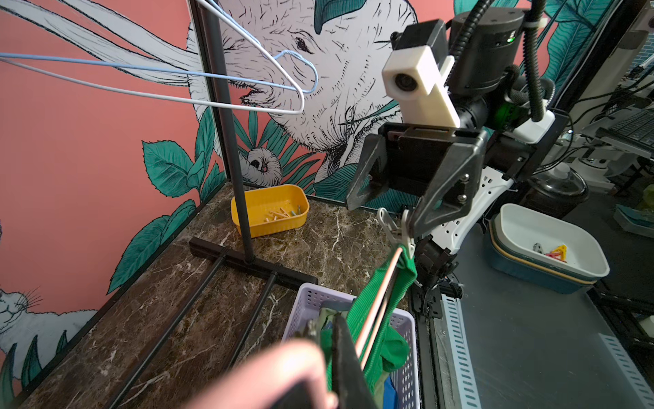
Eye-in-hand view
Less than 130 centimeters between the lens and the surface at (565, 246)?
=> Yes
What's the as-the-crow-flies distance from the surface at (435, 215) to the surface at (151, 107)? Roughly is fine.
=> Around 0.73 meters
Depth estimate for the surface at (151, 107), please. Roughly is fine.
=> Around 0.61 meters
